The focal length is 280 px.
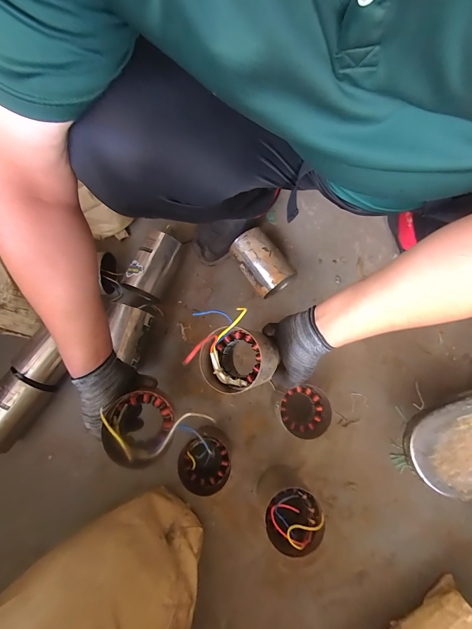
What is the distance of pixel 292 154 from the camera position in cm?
34.8

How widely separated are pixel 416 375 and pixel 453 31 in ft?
2.010

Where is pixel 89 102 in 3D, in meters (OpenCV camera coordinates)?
(-0.111, -0.161, 0.205)

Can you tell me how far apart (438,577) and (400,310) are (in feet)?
1.787

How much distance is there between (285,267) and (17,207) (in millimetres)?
438

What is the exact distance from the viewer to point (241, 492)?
56.3cm

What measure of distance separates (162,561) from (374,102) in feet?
1.993

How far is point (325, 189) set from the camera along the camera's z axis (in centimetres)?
38.8

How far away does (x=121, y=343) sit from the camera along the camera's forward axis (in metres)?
0.545

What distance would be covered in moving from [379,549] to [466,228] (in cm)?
59.1

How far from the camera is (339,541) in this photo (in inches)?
21.67

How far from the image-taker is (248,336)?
425mm

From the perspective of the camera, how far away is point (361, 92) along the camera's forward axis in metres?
0.215

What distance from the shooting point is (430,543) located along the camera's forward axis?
0.559m

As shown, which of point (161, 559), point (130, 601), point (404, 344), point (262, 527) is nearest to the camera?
point (130, 601)

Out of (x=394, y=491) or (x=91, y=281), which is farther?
(x=394, y=491)

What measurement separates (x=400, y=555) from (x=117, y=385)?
606 millimetres

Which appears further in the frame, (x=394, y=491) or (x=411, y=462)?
(x=394, y=491)

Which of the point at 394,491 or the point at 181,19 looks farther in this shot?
the point at 394,491

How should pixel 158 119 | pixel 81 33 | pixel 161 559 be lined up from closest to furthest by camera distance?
pixel 81 33 < pixel 158 119 < pixel 161 559

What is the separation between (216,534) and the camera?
0.551 m

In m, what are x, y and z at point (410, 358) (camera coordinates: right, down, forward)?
(0.385, 0.095, 0.641)

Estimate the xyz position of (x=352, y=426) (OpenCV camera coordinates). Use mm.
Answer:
(240, 229, 599)
